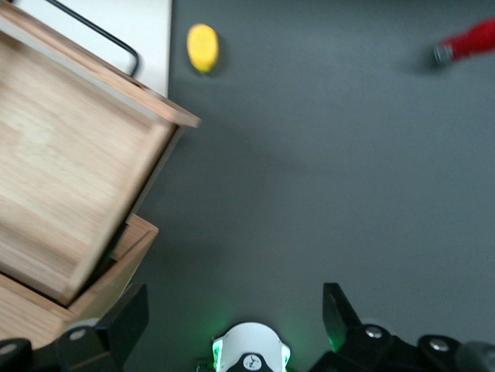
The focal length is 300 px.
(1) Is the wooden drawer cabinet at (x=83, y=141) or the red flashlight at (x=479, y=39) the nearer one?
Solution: The wooden drawer cabinet, it seems.
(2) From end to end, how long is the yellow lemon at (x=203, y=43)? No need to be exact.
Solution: Probably 85 millimetres.
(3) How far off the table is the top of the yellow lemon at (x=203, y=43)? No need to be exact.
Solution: Its top is 35 millimetres up.
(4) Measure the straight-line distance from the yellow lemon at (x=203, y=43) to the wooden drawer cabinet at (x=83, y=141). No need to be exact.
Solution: roughly 318 millimetres
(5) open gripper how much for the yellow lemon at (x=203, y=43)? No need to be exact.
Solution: It measures about 58 millimetres.
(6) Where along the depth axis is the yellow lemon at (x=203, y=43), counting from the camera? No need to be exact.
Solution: Close to 555 millimetres.
